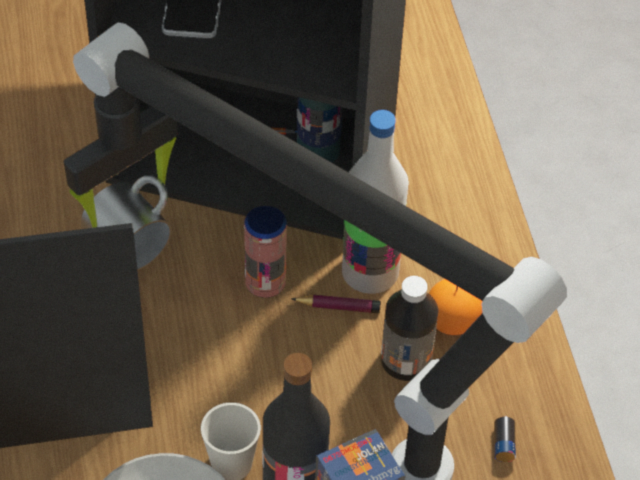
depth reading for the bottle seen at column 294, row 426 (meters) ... 1.85
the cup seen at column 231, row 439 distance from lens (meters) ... 2.07
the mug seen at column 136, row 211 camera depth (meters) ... 2.14
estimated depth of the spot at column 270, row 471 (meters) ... 1.93
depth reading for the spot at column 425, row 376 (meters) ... 1.88
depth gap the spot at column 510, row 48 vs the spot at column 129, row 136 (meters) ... 1.39
